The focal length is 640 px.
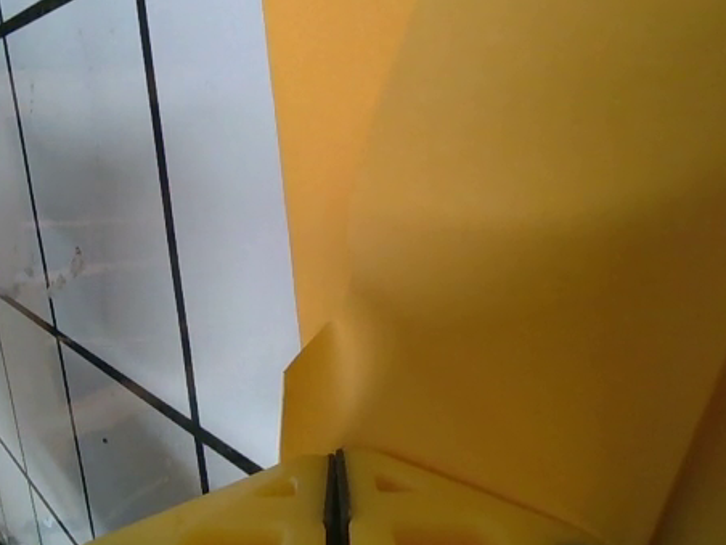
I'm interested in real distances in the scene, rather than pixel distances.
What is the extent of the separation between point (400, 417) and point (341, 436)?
0.045 feet

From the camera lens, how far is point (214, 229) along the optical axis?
4.59 inches

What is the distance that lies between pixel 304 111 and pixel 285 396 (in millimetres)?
47

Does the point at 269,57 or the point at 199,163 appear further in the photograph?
the point at 199,163

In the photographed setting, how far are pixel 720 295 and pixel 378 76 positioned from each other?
44 mm

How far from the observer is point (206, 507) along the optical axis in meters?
0.073

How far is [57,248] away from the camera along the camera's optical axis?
193mm

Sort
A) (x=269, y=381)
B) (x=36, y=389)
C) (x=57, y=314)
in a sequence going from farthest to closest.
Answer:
1. (x=36, y=389)
2. (x=57, y=314)
3. (x=269, y=381)

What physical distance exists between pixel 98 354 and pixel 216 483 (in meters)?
0.066

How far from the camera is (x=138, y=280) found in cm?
14.9

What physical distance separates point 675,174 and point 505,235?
0.059 feet

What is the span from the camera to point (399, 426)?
8.6 cm

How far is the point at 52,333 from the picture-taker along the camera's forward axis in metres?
0.219

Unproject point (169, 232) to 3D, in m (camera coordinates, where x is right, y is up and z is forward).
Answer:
(-0.041, 0.008, 0.131)

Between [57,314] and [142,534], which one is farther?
[57,314]

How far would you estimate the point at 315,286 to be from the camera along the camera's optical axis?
0.313 feet

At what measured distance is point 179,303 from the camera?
13.5 cm

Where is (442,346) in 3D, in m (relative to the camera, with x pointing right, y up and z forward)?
(0.009, -0.009, 0.077)

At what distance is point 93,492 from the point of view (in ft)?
0.725

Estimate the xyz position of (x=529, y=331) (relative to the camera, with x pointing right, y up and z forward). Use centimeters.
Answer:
(1.8, -0.6, 6.9)

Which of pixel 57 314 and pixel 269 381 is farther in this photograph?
pixel 57 314

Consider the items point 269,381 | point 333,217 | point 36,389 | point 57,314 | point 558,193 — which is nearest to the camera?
point 558,193

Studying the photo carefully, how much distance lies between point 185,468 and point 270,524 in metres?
0.091
